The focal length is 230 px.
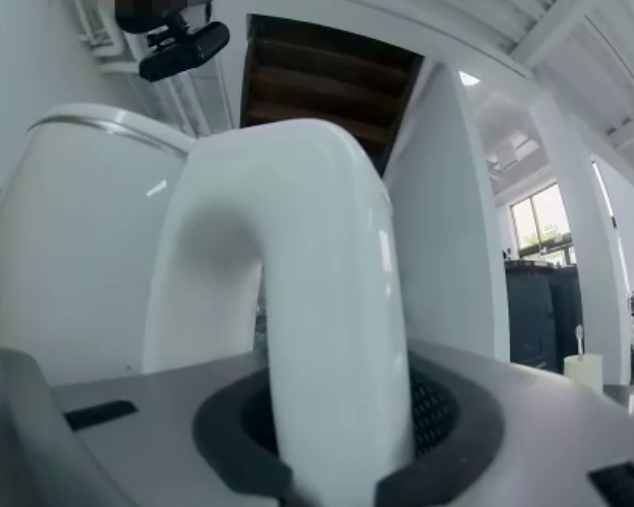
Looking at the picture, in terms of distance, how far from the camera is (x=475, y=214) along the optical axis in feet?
3.094

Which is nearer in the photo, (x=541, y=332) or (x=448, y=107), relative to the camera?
(x=541, y=332)

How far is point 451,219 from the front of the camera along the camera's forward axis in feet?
3.667

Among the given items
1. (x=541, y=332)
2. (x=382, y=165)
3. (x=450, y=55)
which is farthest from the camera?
(x=382, y=165)

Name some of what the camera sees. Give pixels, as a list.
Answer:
- kettle (68,251)

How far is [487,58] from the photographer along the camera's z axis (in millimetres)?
1017

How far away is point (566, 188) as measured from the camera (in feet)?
3.369

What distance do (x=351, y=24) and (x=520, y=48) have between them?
1332 mm

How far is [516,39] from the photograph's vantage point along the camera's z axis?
94.0 cm

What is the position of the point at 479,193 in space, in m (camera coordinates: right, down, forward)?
(0.761, -0.273, 0.914)

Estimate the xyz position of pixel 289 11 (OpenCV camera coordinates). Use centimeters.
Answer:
(-23.0, -148.3, 102.4)

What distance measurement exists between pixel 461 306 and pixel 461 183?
63.6 cm

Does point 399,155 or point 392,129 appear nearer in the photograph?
point 392,129

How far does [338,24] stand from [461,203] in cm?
135.9

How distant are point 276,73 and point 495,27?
67.48 inches

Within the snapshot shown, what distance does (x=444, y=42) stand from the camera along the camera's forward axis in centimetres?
102.3

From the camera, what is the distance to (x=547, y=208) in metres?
2.974

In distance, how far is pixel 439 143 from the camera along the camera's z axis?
127.1 centimetres
